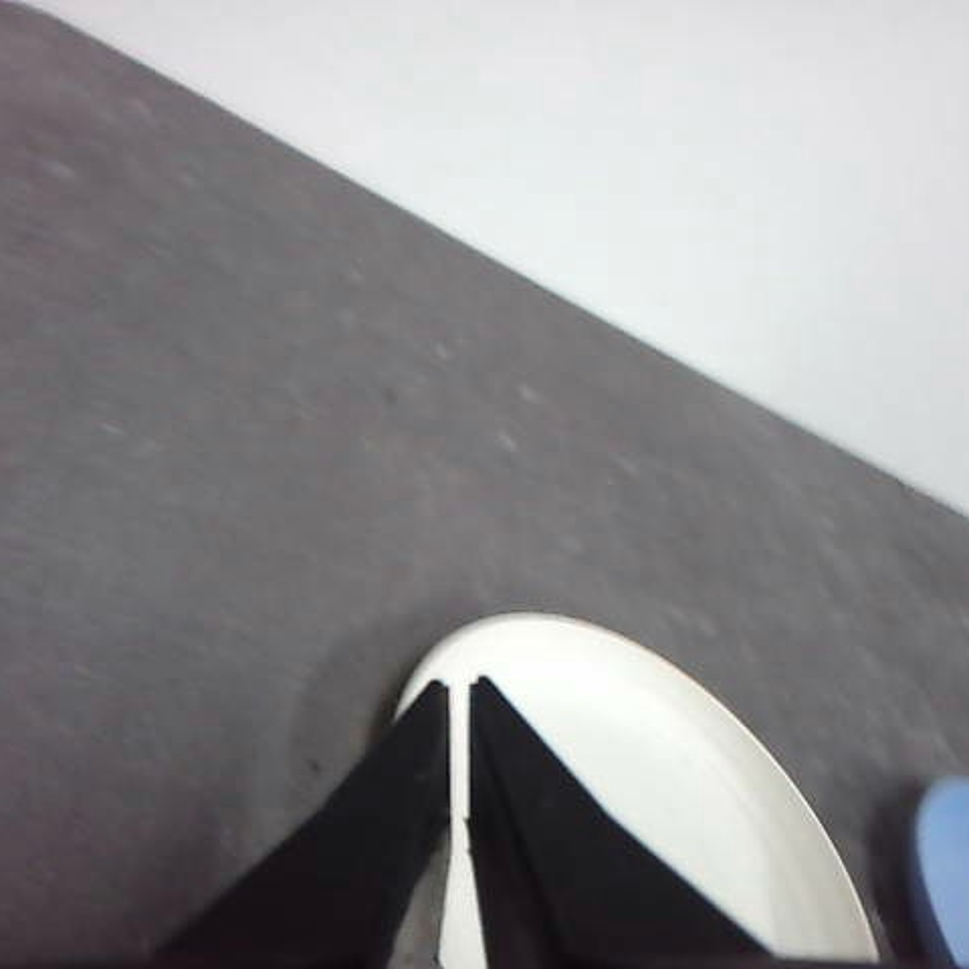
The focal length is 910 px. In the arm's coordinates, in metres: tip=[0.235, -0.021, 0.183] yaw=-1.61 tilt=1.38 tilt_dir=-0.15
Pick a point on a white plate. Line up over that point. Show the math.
White plate: pixel (689, 810)
Spot straight below the gripper: below the picture
Offset right in the picture ≈ 0.187 m
Offset up in the picture ≈ 0.155 m
Picture right, in the arm's axes = (cos(yaw), sin(yaw)) = (cos(-1.61), sin(-1.61)) = (-0.039, -0.999)
Picture up, in the arm's axes = (-sin(yaw), cos(yaw)) = (0.999, -0.039)
Move = offset right × picture right + offset up × picture up = 0.187 × (-0.039, -0.999) + 0.155 × (0.999, -0.039) = (0.148, -0.193) m
New position = tip + move = (0.235, -0.021) + (0.148, -0.193) = (0.383, -0.214) m
Length of the move = √(0.148² + (-0.193)²) = 0.243 m
Lined up before moving (within 0.02 m)? 0.243 ≥ 0.02, so no
